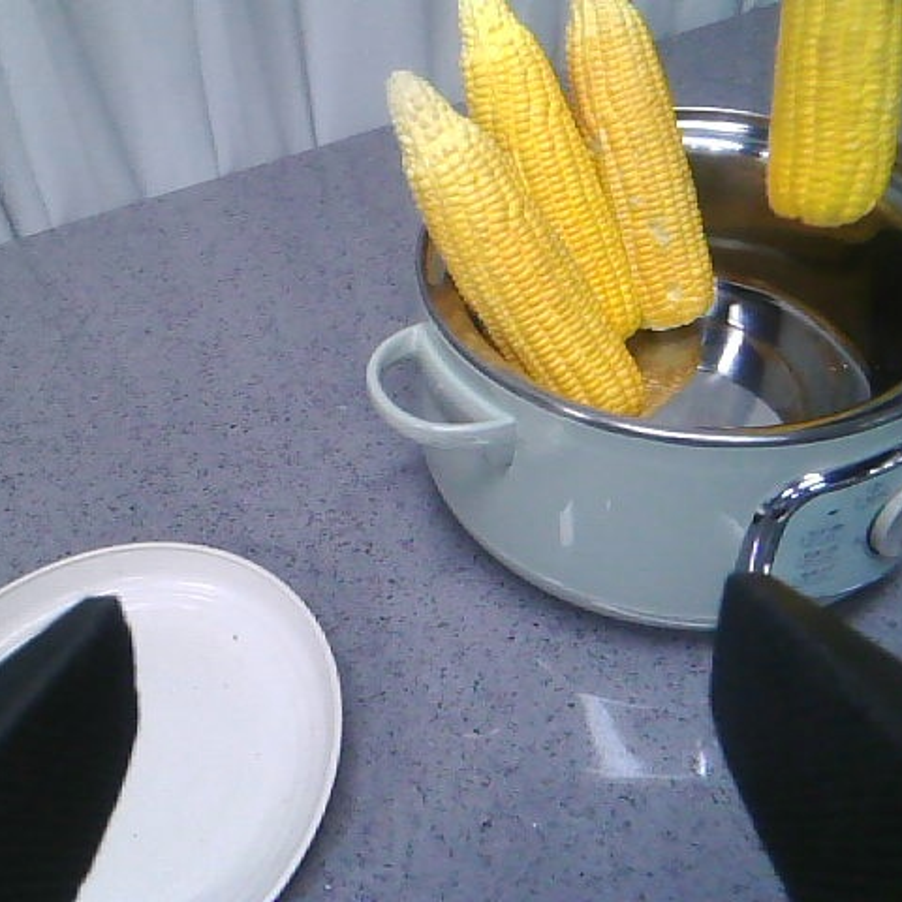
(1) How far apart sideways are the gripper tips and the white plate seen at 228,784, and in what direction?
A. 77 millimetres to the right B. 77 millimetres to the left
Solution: B.
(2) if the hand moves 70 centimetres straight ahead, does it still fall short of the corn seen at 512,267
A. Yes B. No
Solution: B.
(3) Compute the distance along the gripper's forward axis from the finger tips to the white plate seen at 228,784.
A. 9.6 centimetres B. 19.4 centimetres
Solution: B.
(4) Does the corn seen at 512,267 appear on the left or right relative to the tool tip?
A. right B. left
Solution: A.
